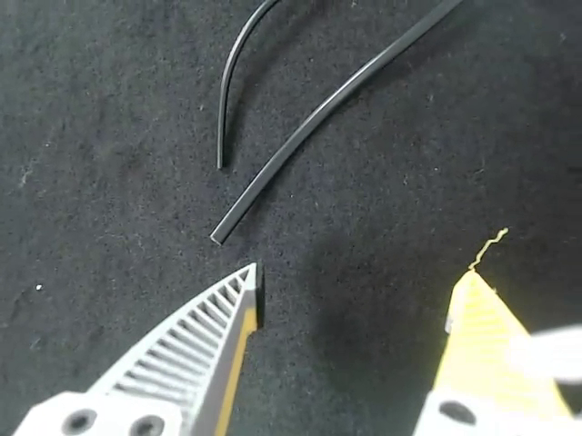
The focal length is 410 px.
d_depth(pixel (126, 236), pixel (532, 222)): 4.1 centimeters
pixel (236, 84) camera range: 17.3 centimeters
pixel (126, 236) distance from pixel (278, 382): 8.7 centimeters
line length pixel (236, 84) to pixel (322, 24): 4.2 centimeters
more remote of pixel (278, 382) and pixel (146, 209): Pixel (146, 209)
